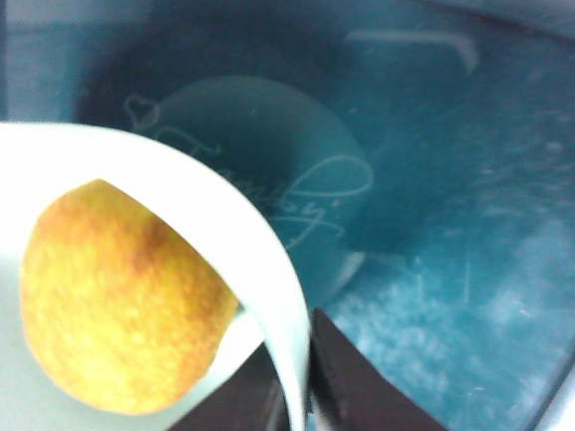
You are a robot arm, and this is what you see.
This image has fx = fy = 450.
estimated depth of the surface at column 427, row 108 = 0.126 metres
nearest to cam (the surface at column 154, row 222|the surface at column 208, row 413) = the surface at column 208, row 413
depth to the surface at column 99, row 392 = 0.115 metres
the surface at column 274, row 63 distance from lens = 0.133 metres
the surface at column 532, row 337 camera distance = 0.139 metres
